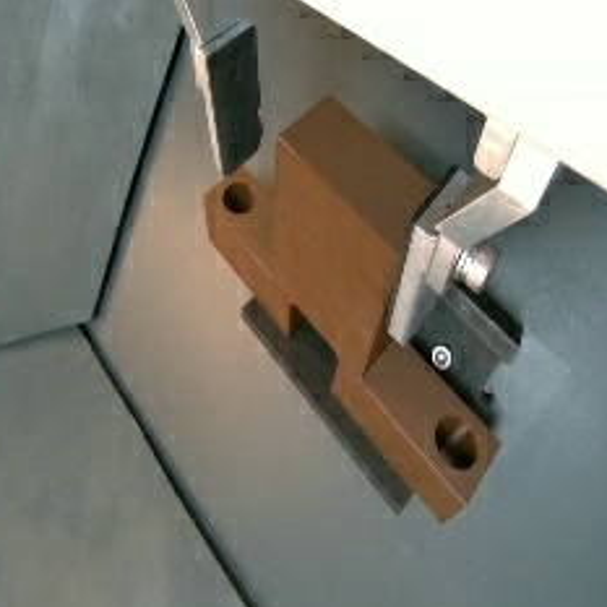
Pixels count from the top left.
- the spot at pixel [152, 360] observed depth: 13 inches
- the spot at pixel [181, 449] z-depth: 13 inches
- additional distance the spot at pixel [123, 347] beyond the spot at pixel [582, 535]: 6 inches
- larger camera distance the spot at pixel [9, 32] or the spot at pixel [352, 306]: The spot at pixel [9, 32]
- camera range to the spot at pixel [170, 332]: 13 inches
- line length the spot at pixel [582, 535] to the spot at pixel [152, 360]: 12 inches
